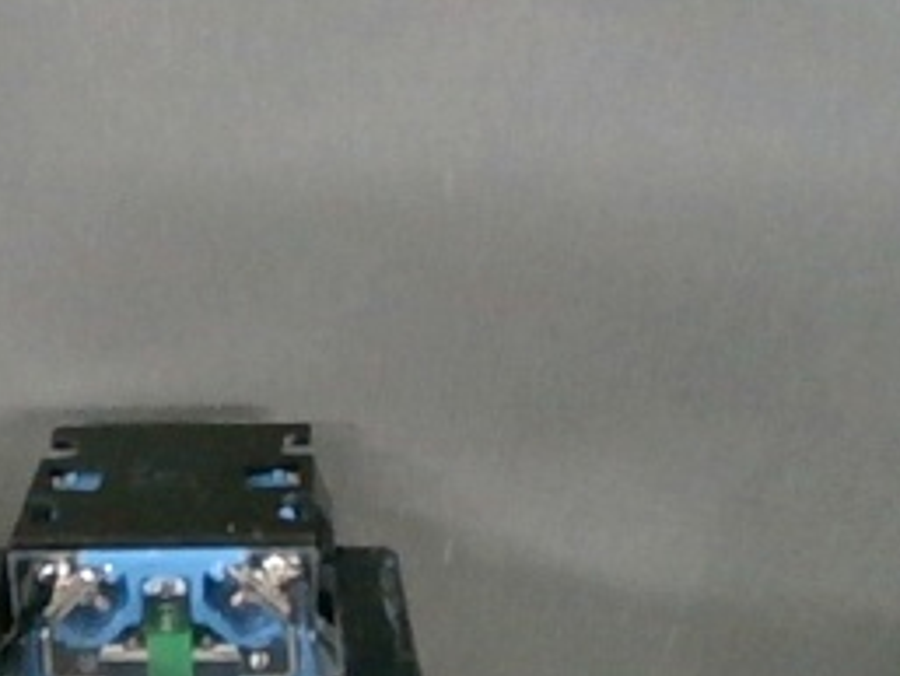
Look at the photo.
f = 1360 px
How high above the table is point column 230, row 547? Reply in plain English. Relative to the table, the height of point column 230, row 547 is 3.3 centimeters.
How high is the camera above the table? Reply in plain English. The camera is 16.4 centimeters above the table.
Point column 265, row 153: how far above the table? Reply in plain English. Point column 265, row 153 is 0.0 centimeters above the table.
